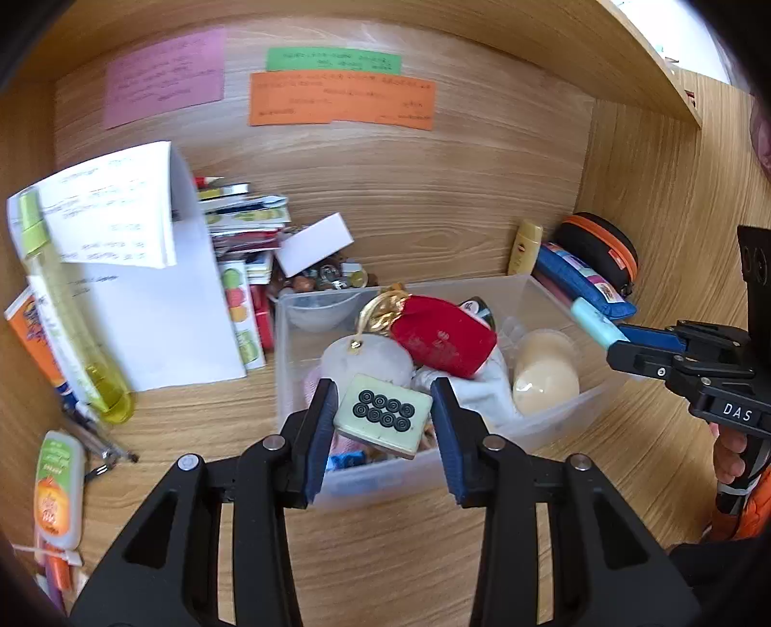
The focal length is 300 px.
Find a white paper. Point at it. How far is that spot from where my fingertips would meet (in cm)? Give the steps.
Where the fingertips would meet: at (385, 388), depth: about 13.1 cm
White paper: at (327, 236), depth: about 26.7 cm
Ahead = object depth - fingertip depth = 26.7 - 13.1 = 13.6 cm
Right of the fingertips: about -5.4 cm
Down from the fingertips: about -10.5 cm
Distance = sqrt(ahead^2 + right^2 + down^2) = sqrt(13.6^2 + (-5.4)^2 + (-10.5)^2) = 18.0 cm
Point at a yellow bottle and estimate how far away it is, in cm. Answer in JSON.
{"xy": [525, 247], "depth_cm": 40.4}
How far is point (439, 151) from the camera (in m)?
0.32
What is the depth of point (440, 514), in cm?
16.6
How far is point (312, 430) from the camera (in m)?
0.09
